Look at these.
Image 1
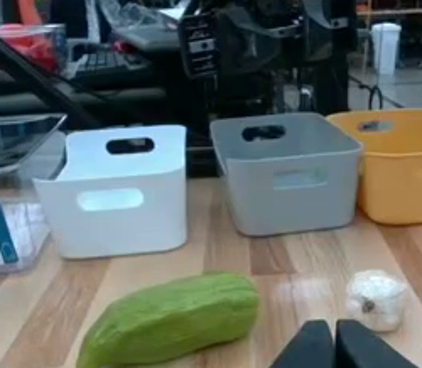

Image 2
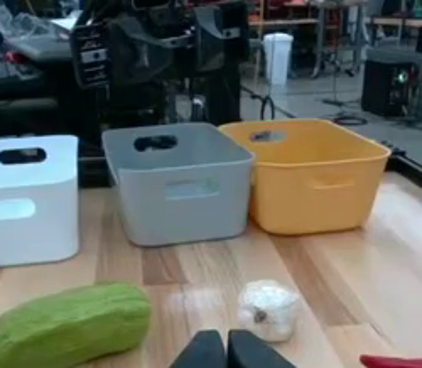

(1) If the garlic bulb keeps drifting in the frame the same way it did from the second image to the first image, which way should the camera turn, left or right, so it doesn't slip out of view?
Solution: right
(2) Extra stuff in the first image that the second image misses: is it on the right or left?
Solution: left
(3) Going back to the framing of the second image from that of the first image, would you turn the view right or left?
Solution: right
